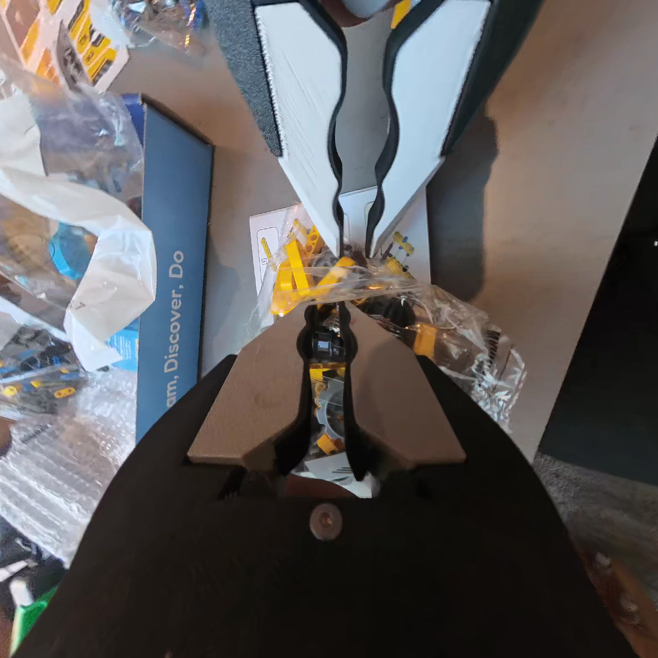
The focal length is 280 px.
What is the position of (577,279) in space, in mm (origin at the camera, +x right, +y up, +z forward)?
(128, 26, 142)

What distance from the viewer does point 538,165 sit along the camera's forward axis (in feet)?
0.468

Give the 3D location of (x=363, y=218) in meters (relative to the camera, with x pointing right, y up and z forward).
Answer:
(0.022, 0.071, 0.177)

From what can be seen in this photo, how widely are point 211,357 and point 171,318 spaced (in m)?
0.049

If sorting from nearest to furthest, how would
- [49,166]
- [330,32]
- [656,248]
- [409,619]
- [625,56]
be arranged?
[409,619] → [330,32] → [625,56] → [49,166] → [656,248]

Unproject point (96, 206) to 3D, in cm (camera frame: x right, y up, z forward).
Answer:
(-10.4, 5.5, 12.3)

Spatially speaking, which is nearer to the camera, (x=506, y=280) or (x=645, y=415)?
(x=506, y=280)

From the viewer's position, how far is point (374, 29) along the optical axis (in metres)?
0.163

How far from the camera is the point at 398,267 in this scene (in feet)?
0.554

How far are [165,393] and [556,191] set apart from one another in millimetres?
282

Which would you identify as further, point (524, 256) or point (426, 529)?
point (524, 256)

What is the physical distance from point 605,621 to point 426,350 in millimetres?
96

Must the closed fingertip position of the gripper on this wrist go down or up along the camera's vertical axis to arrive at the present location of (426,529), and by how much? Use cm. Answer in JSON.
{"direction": "down", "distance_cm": 5.0}

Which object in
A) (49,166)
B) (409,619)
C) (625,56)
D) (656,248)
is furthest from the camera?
(656,248)

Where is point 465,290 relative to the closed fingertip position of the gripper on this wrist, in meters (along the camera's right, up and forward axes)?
(0.080, 0.008, 0.010)

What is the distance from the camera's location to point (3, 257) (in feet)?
0.457

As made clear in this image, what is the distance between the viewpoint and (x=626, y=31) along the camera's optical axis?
0.410 feet

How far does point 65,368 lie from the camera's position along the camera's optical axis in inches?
10.63

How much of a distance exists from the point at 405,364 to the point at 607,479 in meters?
0.983

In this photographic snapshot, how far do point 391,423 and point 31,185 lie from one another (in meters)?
0.152

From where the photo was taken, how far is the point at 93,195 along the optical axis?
12.1 cm

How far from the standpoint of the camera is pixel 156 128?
16.9 centimetres

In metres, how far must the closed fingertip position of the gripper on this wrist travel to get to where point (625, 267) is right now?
0.260

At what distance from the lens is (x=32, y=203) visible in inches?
4.21

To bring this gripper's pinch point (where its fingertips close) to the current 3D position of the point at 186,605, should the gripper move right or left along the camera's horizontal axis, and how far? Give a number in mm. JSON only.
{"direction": "left", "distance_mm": 21}

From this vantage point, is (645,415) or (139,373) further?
(645,415)

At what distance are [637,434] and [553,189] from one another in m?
0.230
